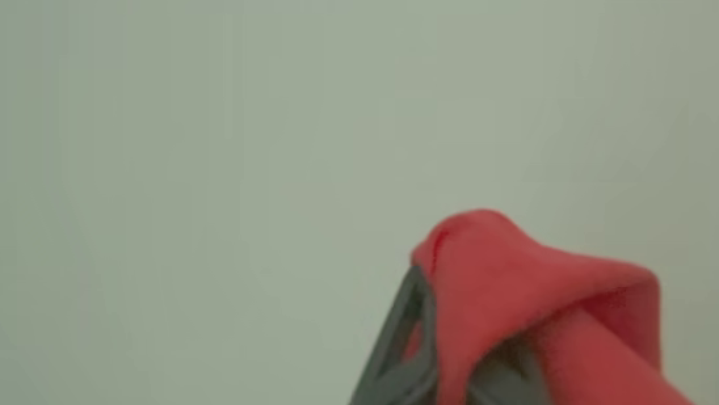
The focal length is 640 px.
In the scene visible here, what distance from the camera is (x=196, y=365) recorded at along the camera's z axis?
16.33 inches

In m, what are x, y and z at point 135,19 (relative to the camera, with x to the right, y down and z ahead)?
(-0.124, -0.103, 0.383)

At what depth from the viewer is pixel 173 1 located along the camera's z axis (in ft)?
1.282

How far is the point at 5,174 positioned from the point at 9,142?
18 millimetres

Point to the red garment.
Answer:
(595, 379)

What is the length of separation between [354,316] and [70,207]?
196 mm

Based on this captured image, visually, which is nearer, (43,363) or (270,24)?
(43,363)

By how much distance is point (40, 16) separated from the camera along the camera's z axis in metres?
0.363

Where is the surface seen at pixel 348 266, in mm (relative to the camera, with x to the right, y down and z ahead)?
(-7, 46, 452)

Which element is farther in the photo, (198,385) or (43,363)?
(198,385)

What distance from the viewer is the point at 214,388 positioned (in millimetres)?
420

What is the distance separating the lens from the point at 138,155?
0.390m

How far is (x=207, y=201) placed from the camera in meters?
0.410

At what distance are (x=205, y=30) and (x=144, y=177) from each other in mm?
95

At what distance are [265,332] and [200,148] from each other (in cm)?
12.9

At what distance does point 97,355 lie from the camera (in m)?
0.387

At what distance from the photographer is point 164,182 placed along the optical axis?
0.397 meters
